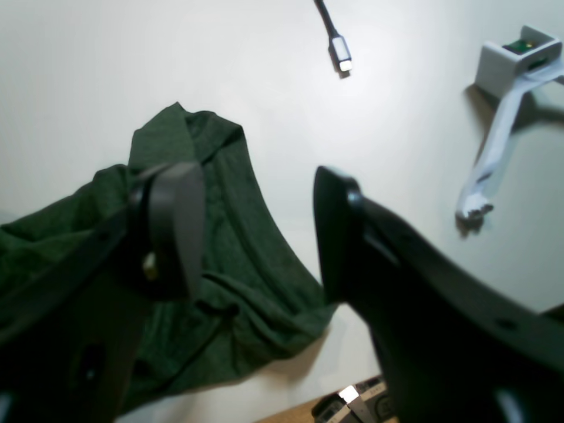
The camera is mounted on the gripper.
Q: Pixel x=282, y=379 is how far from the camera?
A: Roughly 20.8 cm.
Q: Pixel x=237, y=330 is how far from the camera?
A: Roughly 18.8 cm.
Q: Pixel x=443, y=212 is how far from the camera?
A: Roughly 22.1 cm.
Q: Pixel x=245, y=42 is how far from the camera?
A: Roughly 25.8 cm.
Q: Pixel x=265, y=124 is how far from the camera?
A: Roughly 24.3 cm.
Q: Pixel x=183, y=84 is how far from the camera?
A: Roughly 25.6 cm.
